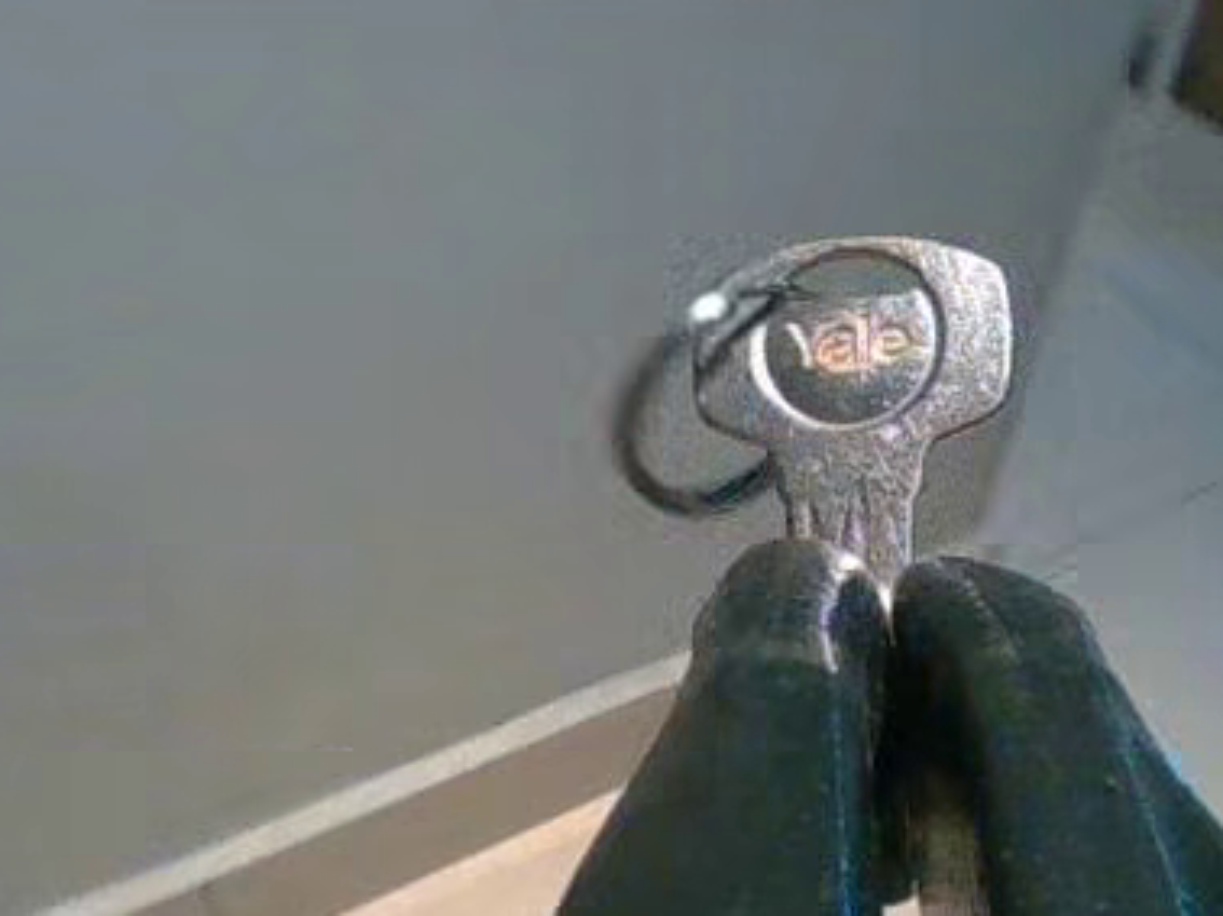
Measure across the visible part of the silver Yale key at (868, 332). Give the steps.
Real size ~ 2.8 cm
Endpoints: (779, 488), (921, 241)
Apparent size = sqrt((921 - 779)**2 + (488 - 241)**2) = 285 px
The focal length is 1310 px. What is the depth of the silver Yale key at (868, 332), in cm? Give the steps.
Depth = focal length * real size / apparent size = 1310 * 2.8 / 285 = 12.9 cm
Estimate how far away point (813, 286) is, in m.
0.124
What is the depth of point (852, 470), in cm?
11.6
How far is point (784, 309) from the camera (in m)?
0.120
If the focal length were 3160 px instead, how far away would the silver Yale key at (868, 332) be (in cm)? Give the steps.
Depth = focal length * real size / apparent size = 3160 * 2.8 / 285 = 31.0 cm
